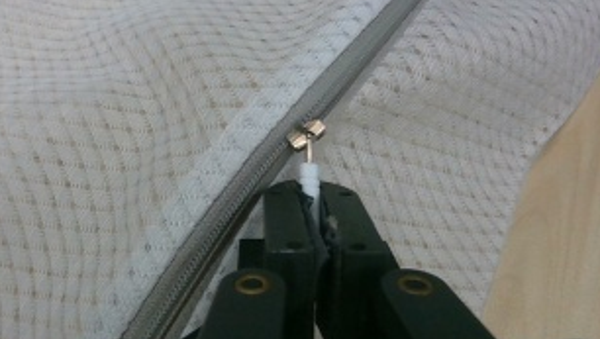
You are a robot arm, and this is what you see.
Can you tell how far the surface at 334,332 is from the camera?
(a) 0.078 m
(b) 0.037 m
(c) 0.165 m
a
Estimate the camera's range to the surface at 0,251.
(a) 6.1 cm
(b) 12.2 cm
b
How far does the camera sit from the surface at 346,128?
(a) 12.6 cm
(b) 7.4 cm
a
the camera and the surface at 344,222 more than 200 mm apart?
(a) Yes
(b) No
b
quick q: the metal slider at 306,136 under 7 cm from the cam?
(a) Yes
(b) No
b
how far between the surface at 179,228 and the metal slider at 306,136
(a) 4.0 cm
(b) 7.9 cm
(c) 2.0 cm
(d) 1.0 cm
a
